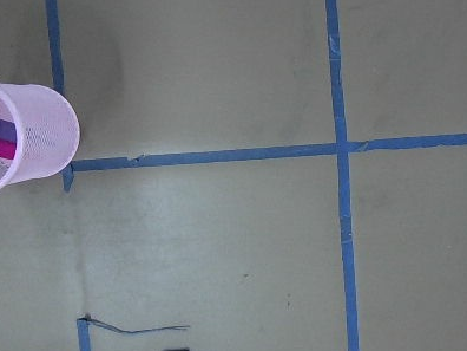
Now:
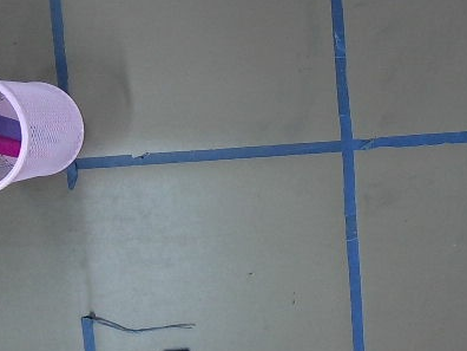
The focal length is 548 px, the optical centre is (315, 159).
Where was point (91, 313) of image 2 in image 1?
[86, 315]
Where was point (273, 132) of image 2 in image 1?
[268, 135]
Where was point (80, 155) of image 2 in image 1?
[76, 157]
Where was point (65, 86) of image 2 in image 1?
[61, 89]
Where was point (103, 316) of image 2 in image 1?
[98, 318]
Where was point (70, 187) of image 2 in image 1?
[65, 189]
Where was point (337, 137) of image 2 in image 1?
[332, 140]
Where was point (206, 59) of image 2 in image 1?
[202, 62]
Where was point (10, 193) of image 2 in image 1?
[5, 195]
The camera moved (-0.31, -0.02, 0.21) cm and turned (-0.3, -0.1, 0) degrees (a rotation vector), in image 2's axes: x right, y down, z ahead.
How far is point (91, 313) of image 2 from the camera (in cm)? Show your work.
In image 1: (86, 315)
Lens distortion: small
With the camera's turn undone = (86, 315) rotated by (0.3, 0.1, 0) degrees = (87, 312)
Parallax in x = 87 - 91 = -4 px, too small to triangulate
Depth by eye ≈ 50.1 cm
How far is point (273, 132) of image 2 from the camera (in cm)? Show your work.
In image 1: (268, 135)
Lens distortion: small
With the camera's turn undone = (268, 135) rotated by (0.3, 0.1, 0) degrees = (269, 132)
Parallax in x = 269 - 273 = -4 px, too small to triangulate
Depth by eye ≈ 48.2 cm
